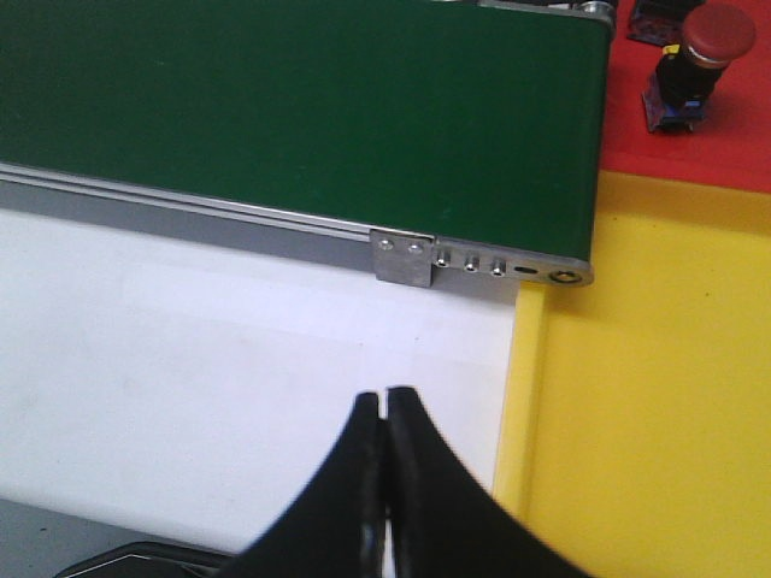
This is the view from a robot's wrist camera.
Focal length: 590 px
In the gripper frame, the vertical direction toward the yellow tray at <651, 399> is down.
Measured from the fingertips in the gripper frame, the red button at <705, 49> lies 169 mm to the right, 73 mm up and 234 mm forward.
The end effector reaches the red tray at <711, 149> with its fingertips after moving 205 mm to the right, 14 mm up and 276 mm forward.
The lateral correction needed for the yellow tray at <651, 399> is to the right.
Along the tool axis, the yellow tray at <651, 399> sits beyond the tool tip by 179 mm.
